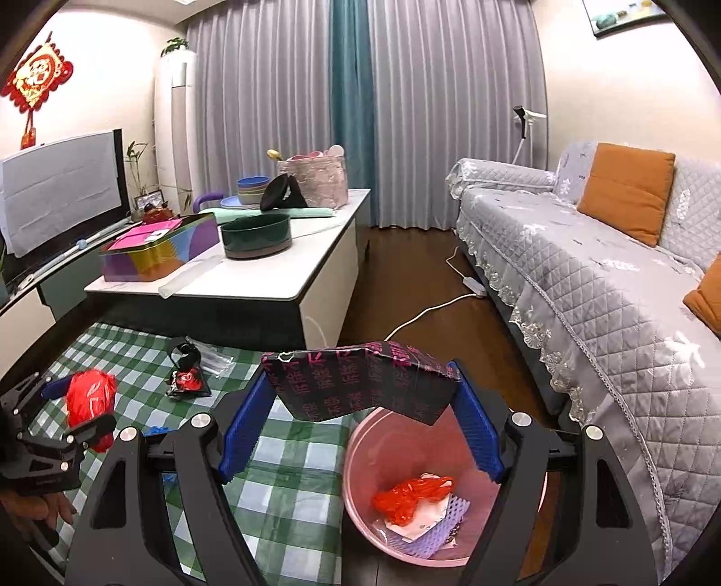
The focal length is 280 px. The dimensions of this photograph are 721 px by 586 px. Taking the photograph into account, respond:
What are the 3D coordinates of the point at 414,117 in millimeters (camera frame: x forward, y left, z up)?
(1746, -408, 1344)

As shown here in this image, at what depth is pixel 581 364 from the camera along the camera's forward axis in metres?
0.409

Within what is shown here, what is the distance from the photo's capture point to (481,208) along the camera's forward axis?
3.637ft

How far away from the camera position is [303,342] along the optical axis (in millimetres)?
395

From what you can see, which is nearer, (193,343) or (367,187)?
(193,343)

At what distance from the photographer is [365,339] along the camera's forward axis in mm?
940

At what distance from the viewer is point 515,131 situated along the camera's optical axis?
1.645 metres

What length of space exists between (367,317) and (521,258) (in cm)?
60.0

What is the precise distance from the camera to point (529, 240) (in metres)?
0.672

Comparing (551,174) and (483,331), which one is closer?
(483,331)

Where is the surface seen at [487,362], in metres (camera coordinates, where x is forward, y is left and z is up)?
(0.795, -0.403, -0.211)

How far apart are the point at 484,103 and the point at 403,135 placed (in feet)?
2.399

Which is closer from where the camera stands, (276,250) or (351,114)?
(276,250)

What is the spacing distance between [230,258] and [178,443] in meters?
0.495

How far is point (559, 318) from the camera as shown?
0.509m

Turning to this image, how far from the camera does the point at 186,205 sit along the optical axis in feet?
5.494

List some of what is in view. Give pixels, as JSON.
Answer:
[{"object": "pink bin", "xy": [361, 487]}]

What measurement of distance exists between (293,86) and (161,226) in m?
1.911
